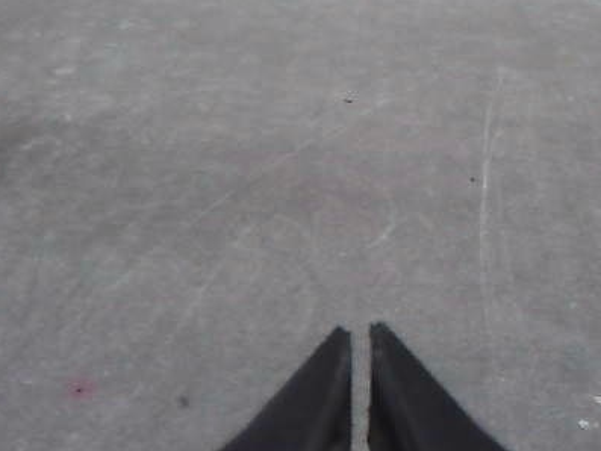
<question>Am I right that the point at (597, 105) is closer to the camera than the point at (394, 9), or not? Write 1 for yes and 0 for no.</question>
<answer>1</answer>
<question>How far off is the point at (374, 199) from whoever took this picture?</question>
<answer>Estimated at 35.7 centimeters.</answer>
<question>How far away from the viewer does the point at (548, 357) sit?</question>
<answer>Roughly 27.3 centimeters from the viewpoint.</answer>
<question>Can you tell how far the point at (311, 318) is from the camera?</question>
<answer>28.6 centimeters or so.</answer>
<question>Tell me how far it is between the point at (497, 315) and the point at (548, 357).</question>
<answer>The distance is about 2.8 centimeters.</answer>
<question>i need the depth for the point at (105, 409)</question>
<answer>Roughly 24.9 centimeters from the viewpoint.</answer>
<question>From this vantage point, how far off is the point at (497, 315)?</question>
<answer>Looks like 29.1 centimeters.</answer>
